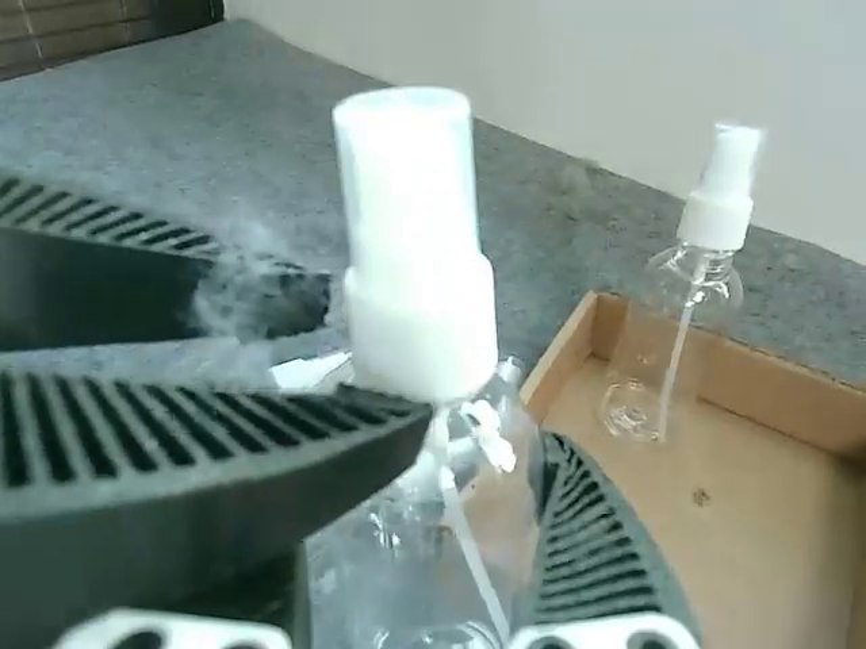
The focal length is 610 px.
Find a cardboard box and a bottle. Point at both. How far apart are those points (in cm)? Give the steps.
Cardboard box: at (750, 500), depth ≈ 26.8 cm
Bottle: at (690, 287), depth ≈ 23.0 cm
Difference across the image ≈ 10.0 cm
Depth difference = 26.8 - 23.0 = 3.8 cm
Distance = √(difference across the image² + depth difference²) = √(10.0² + 3.8²) = 10.7 cm
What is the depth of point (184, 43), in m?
0.611
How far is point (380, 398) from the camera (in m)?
0.097
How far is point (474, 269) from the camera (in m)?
0.093
